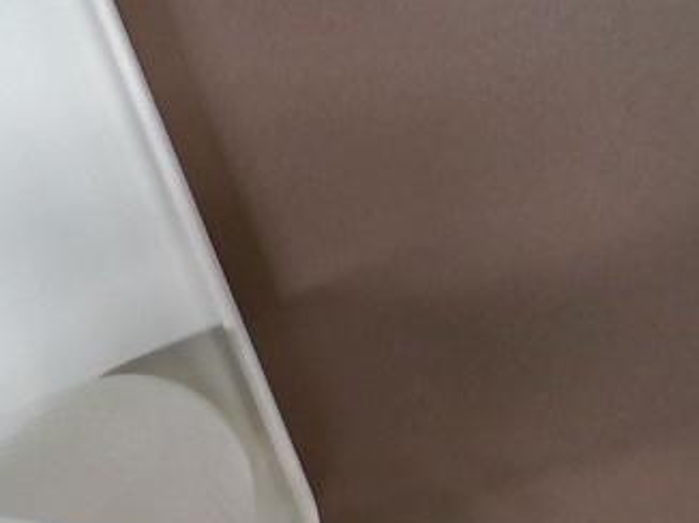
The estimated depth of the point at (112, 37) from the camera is 0.185m.
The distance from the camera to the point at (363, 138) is 0.194m.
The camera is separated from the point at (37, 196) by 0.197m.
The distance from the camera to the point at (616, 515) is 0.211m.
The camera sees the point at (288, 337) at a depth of 0.206m.
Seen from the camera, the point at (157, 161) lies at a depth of 0.193m.
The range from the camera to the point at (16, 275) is 0.202m.
